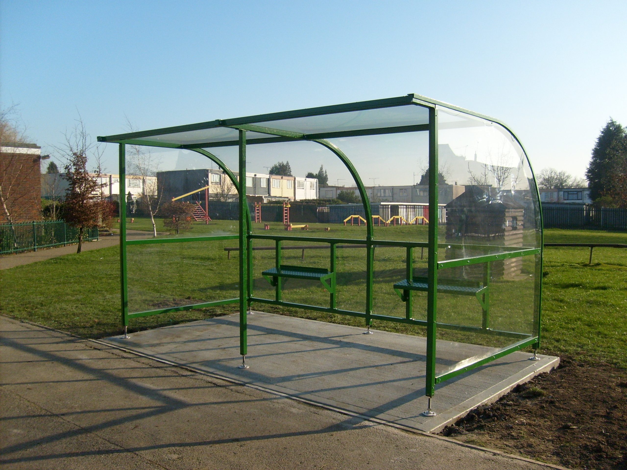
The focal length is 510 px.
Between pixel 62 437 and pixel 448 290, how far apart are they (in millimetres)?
3525

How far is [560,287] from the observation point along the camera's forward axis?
10156 mm

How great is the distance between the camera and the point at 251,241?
772 centimetres

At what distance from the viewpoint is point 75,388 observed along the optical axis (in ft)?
15.9

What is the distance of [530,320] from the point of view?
5.62 metres

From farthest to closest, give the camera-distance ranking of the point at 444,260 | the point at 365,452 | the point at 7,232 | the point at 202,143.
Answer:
the point at 7,232 > the point at 202,143 > the point at 444,260 > the point at 365,452

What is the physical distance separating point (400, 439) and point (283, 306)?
3.87 metres

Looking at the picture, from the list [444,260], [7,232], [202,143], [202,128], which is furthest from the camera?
[7,232]

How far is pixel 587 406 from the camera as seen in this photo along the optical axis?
166 inches

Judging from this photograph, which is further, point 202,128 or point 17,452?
point 202,128

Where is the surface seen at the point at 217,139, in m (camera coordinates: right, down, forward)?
(-1.32, -1.31, 7.04)

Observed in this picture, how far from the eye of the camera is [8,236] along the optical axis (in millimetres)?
17969

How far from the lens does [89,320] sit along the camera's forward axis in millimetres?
7652

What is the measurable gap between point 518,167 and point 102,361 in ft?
16.4

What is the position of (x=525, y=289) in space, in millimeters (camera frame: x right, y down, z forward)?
(2305, 596, 5543)

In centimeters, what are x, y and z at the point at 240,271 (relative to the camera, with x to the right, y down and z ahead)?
(-74, 37, 522)

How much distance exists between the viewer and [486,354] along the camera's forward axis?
496 centimetres

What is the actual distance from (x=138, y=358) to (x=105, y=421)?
1710mm

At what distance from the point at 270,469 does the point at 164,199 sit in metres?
5.07

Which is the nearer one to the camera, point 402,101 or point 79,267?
point 402,101

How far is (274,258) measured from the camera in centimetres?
791

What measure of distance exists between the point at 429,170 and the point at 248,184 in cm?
363

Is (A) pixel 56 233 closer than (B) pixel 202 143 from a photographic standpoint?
No
